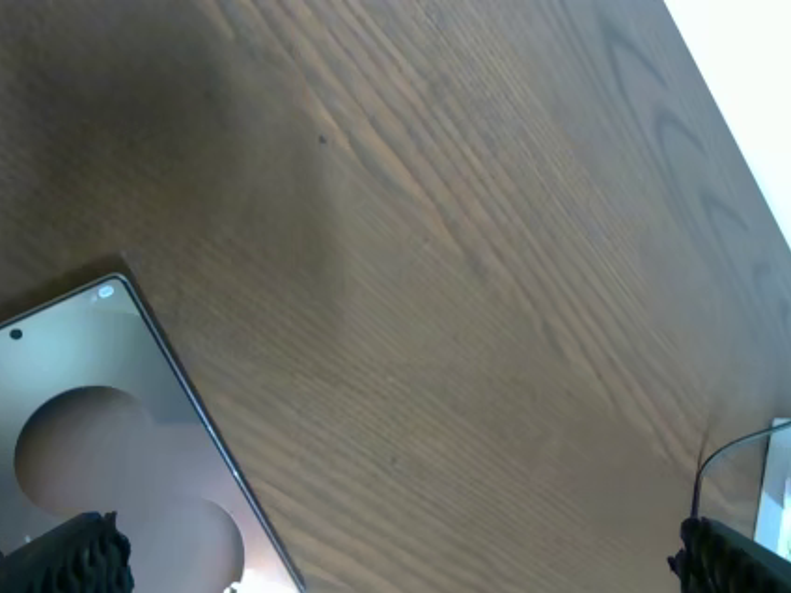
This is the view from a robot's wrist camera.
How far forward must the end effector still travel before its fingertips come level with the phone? About 9.6 centimetres.
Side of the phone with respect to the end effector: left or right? Hmm, left.
